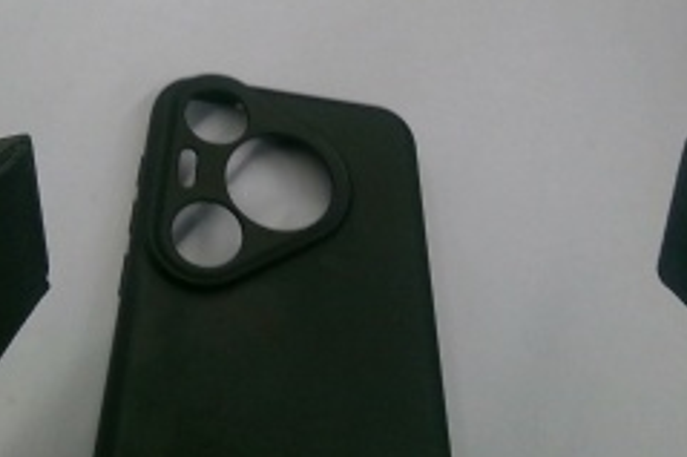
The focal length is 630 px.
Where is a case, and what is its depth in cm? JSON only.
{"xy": [280, 320], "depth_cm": 14.7}
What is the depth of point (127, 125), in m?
0.181
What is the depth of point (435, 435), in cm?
14.1
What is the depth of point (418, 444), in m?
0.139
